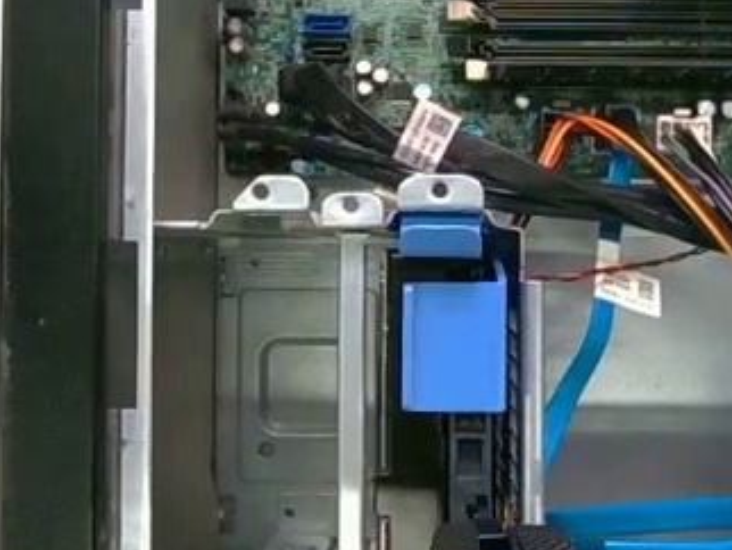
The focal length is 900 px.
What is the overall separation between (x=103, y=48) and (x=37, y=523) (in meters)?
0.09

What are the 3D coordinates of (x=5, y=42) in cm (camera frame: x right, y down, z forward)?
(-6.7, -4.4, 17.1)

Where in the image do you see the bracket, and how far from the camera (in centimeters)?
[455,337], 18.4 centimeters

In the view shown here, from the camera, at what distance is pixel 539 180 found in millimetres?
256

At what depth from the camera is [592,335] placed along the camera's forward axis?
0.884 feet

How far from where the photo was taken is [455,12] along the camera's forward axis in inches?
11.93

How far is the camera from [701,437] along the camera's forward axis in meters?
0.34

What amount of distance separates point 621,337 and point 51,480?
22.8cm

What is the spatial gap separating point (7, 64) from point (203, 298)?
0.16 metres

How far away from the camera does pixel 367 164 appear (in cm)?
26.9

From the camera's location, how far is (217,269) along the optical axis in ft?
1.12

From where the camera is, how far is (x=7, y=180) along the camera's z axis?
6.75 inches

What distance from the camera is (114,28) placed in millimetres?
175

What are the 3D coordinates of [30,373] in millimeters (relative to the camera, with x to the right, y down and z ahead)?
(-61, 18, 172)

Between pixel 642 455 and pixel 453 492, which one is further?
pixel 642 455

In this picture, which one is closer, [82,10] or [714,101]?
[82,10]

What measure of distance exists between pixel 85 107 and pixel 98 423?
0.194 ft

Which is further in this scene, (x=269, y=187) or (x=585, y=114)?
(x=585, y=114)
